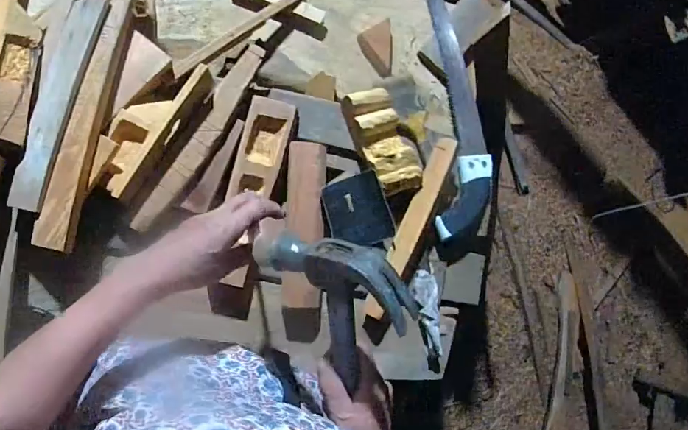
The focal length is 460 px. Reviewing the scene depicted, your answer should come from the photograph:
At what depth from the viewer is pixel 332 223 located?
2.019 ft

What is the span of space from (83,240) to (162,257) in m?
0.241

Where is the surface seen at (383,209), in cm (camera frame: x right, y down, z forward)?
(5.7, -0.8, 65.6)

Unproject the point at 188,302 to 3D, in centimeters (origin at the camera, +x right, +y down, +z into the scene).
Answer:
(-20.3, 11.5, 56.3)

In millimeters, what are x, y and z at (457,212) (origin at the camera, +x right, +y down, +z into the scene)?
(175, -6, 682)

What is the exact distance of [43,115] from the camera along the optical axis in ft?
1.513

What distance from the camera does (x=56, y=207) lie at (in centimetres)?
44.3

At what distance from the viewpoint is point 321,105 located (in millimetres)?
660

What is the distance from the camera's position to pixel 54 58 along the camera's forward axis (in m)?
0.484

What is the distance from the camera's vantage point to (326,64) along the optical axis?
0.719 meters

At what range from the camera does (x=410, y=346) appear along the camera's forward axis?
26.00 inches

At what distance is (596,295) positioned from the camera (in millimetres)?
1602

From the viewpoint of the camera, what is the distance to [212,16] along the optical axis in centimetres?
67.0
